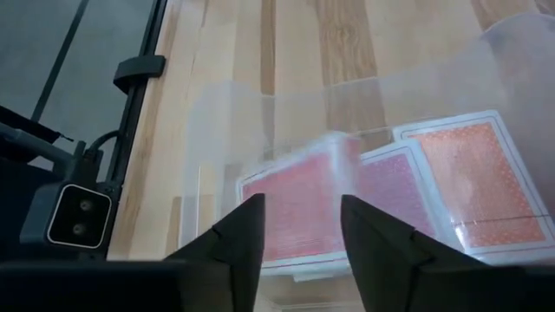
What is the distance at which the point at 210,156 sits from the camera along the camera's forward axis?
246 mm

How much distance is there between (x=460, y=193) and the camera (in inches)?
6.55

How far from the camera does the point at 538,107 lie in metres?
0.197

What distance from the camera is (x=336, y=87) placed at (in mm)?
244

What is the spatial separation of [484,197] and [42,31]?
263.3 centimetres

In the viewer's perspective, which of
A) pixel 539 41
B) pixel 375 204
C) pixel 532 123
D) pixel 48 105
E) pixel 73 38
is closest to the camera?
pixel 375 204

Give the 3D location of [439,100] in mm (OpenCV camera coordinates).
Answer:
(125, -43, 217)

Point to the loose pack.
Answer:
[298,204]

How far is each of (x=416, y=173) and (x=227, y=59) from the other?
0.213m

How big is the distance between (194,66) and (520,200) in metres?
0.290

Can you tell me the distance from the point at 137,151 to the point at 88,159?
4.0 centimetres

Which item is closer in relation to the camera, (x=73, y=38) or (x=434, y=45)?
(x=434, y=45)

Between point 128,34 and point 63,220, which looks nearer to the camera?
point 63,220

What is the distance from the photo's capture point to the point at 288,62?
0.268 m

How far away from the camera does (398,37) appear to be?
0.818ft

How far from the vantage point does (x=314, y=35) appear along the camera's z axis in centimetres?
27.4

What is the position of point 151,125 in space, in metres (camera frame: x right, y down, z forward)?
(-0.124, -0.031, 0.277)

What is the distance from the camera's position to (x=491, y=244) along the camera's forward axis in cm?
15.3
